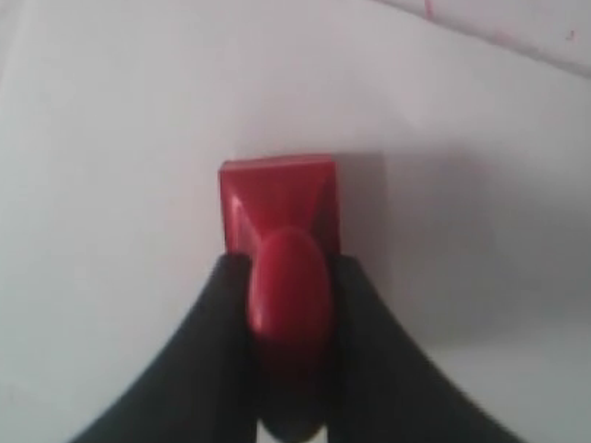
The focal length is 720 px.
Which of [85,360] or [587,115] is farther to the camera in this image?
[85,360]

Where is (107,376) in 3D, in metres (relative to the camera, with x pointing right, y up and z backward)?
(-0.042, -0.035, -0.166)

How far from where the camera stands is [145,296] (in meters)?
0.161

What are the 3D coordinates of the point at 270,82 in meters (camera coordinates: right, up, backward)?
(-0.005, 0.029, -0.149)

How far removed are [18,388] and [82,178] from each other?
52mm

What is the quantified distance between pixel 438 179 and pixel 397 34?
3.1 centimetres

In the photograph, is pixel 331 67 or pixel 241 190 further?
pixel 331 67

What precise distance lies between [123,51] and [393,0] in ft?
0.193

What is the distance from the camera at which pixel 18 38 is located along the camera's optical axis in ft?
0.515

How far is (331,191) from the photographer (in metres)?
0.121

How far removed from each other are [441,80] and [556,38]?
0.023 m

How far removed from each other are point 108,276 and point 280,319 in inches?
2.98

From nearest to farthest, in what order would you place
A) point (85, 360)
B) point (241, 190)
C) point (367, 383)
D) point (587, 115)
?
1. point (367, 383)
2. point (241, 190)
3. point (587, 115)
4. point (85, 360)

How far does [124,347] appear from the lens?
16.4cm

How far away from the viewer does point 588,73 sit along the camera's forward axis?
14.0 cm

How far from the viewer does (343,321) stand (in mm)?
103

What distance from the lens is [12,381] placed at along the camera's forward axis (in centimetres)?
17.0

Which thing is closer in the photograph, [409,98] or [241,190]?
[241,190]

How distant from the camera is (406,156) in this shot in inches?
5.81

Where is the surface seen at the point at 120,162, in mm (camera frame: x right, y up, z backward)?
(-39, 13, -157)

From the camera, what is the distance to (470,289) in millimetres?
150

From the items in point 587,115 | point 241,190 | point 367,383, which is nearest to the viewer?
point 367,383

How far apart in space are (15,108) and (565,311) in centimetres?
12.5
